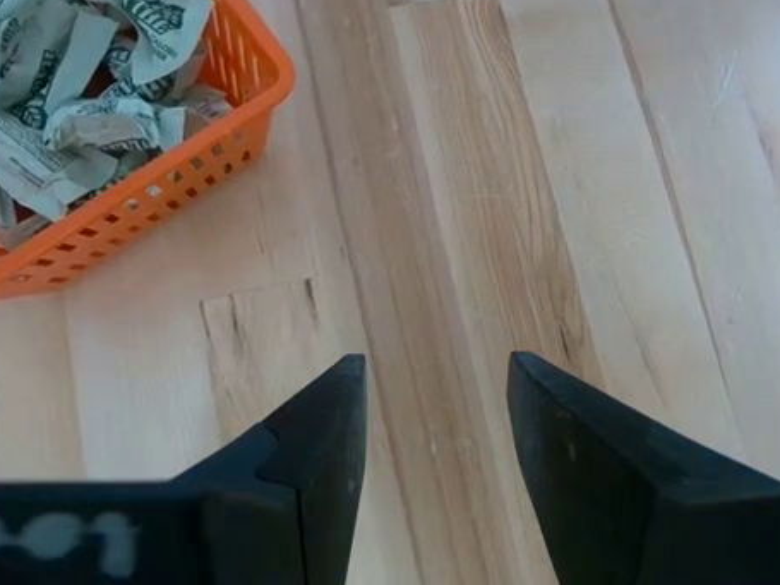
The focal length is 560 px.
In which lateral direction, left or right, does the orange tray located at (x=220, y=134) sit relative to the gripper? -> left
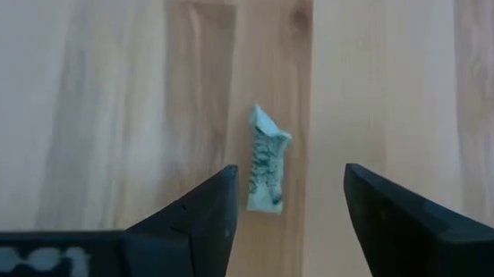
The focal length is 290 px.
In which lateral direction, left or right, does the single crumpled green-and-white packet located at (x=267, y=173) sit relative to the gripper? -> left
